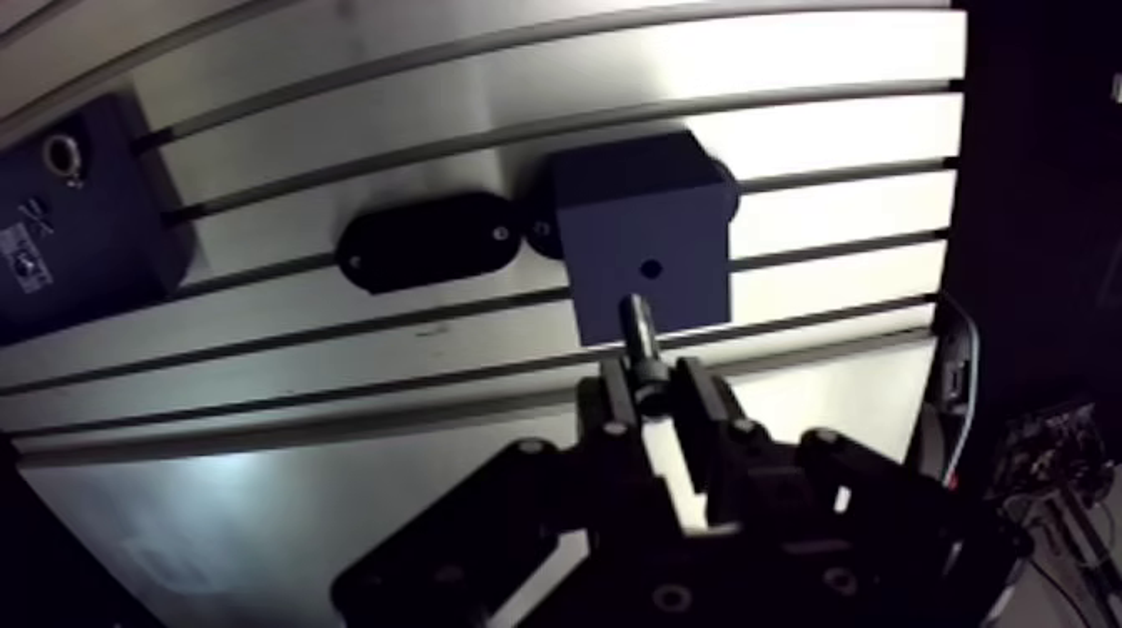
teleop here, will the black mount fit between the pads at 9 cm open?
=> Yes.
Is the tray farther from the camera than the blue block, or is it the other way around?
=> The tray.
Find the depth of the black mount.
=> 33.5 cm.
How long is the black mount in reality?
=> 10.4 cm.
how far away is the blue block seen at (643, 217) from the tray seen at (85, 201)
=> 33.0 cm.
